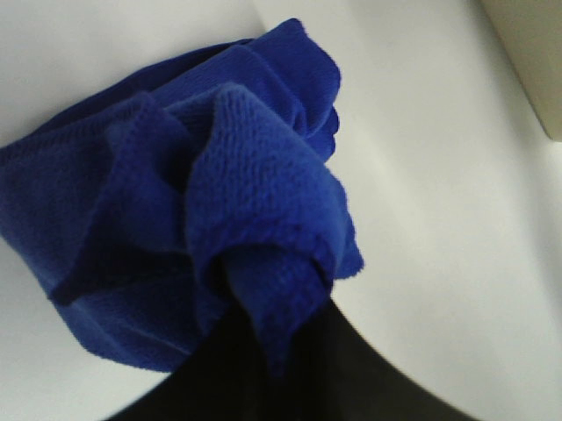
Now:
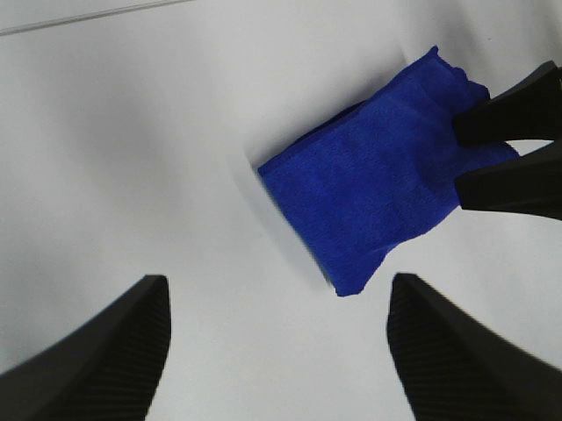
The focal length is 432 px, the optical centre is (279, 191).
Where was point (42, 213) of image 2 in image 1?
out of view
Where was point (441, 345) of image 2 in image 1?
on the gripper
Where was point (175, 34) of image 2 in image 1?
out of view
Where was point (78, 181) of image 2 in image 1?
out of view
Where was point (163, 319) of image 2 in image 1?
on the gripper
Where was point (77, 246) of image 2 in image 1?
out of view
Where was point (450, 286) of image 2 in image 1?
hidden
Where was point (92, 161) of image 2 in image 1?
out of view
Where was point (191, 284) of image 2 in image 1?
out of view
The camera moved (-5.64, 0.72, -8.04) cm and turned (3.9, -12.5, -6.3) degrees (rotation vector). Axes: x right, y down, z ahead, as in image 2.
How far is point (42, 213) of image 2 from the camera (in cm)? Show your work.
Match in image 1: out of view, so can't triangulate
Depth ≈ 24.7 cm
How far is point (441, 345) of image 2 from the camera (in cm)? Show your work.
Match in image 1: it moves with the camera, so can't triangulate
Depth ≈ 9.0 cm
